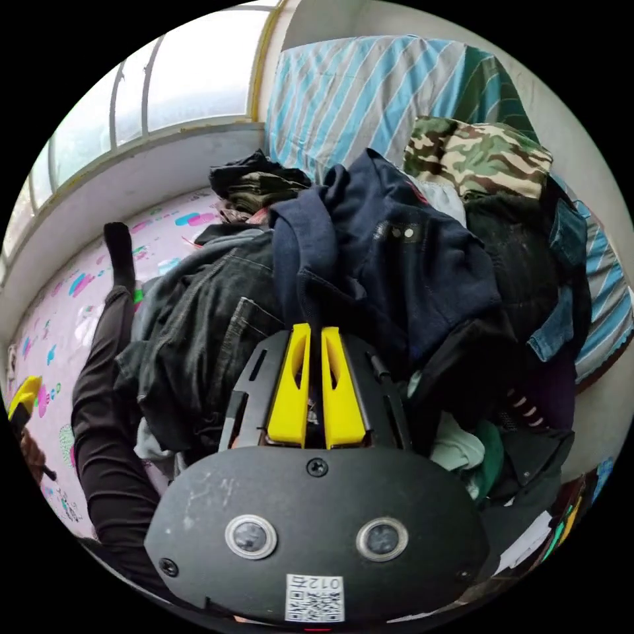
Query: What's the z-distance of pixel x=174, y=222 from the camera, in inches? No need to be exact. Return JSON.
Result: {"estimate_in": 46}
